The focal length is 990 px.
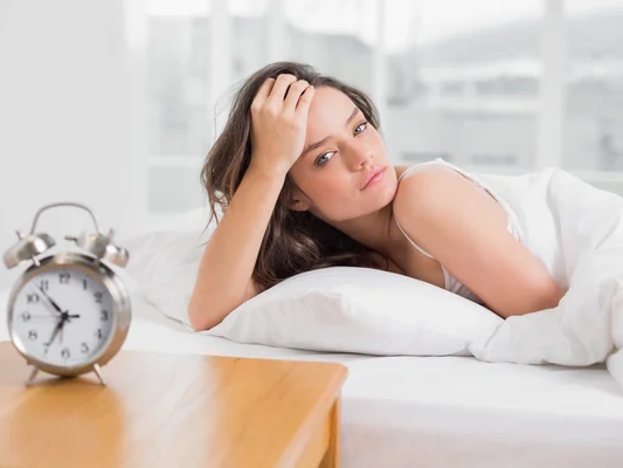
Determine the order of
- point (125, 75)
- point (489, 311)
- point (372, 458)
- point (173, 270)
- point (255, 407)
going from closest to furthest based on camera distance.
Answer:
point (255, 407) → point (372, 458) → point (489, 311) → point (173, 270) → point (125, 75)

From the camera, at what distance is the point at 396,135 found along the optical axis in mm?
4830

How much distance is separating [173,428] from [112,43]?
3.32 m

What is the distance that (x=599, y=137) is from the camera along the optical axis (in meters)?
4.51

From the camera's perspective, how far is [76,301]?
1245mm

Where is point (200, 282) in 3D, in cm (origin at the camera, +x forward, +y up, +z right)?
(187, -9, -21)

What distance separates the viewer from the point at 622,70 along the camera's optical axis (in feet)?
14.5

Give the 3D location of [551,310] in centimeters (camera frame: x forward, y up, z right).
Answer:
(167, -13, 41)

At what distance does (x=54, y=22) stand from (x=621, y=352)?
3.16 meters

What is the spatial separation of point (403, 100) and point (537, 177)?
110 inches

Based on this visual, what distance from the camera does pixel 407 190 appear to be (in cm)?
185

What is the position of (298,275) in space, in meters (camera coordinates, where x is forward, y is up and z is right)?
(1.83, -0.08, -0.02)

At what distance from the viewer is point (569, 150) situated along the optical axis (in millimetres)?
4532

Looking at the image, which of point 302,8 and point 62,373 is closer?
point 62,373

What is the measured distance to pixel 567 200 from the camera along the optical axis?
194 cm

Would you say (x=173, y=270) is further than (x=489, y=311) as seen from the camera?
Yes

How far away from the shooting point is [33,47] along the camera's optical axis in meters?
4.03

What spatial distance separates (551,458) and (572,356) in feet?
0.73

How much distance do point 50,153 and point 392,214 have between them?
7.86ft

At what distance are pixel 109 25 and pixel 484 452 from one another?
319 cm

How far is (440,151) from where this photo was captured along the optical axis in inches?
189

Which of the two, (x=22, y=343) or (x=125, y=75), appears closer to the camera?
(x=22, y=343)

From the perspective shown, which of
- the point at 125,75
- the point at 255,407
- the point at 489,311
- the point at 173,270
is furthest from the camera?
the point at 125,75
